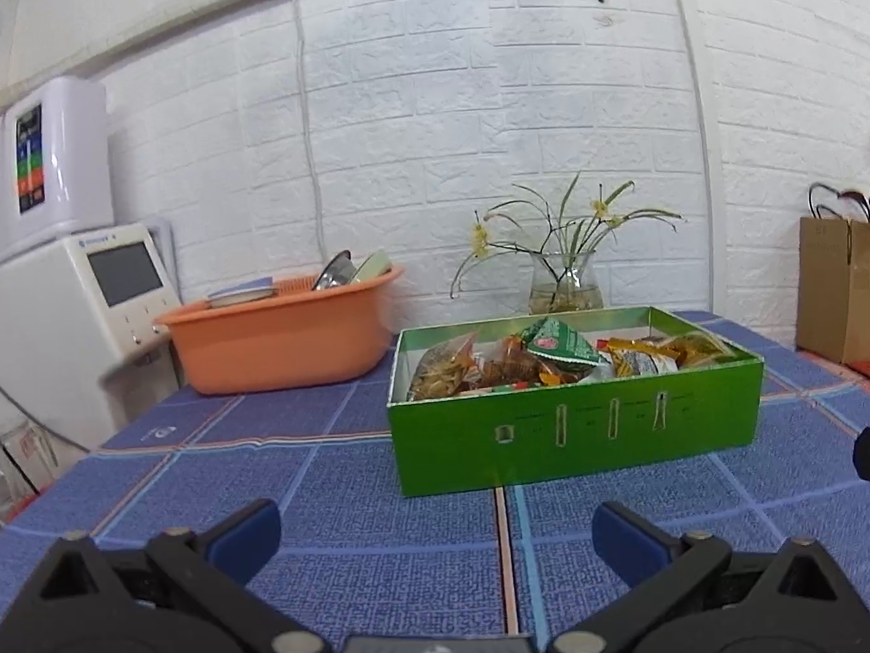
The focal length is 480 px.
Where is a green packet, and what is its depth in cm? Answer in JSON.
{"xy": [549, 338], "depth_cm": 35.2}
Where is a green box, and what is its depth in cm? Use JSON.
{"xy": [535, 435], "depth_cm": 30.8}
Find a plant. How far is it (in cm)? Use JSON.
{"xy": [592, 225], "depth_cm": 63.3}
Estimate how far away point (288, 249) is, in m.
0.755
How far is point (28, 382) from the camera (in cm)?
59.2
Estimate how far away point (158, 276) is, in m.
0.719
